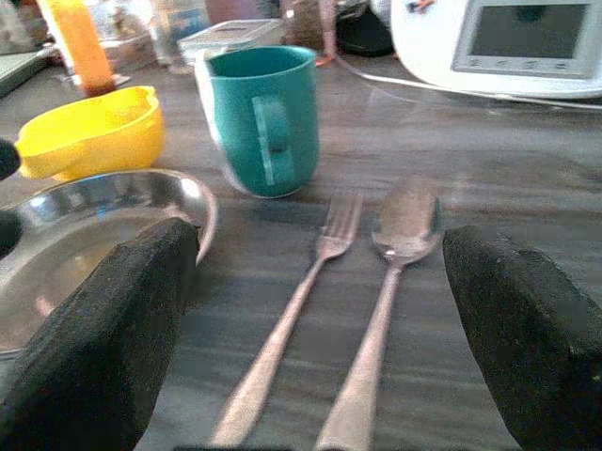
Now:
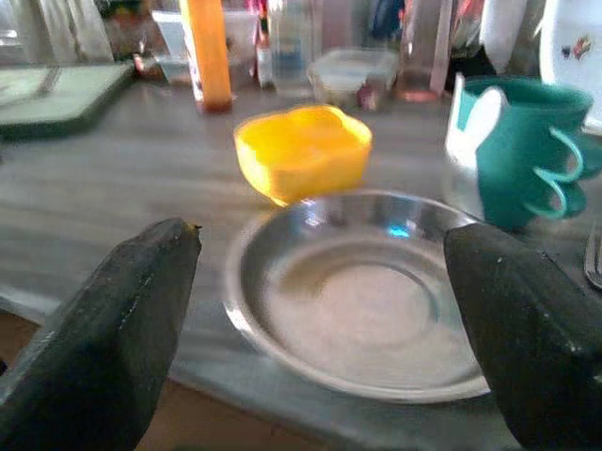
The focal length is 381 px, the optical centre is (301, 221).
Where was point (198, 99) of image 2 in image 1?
[76, 83]
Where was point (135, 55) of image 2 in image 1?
[45, 42]
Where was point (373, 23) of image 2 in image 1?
out of view
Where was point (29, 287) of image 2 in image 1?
out of view
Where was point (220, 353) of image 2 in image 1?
out of view
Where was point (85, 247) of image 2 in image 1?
out of view
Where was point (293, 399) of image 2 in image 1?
out of view
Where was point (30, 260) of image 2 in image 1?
out of view
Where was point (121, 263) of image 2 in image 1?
on the gripper
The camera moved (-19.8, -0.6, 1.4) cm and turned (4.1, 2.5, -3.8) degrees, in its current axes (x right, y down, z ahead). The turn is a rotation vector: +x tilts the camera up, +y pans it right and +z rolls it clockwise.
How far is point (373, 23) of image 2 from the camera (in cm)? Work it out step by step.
Match in image 1: out of view, so can't triangulate
Depth ≈ 65.6 cm
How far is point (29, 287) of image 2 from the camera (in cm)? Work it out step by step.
Match in image 1: out of view, so can't triangulate
Depth ≈ 24.3 cm
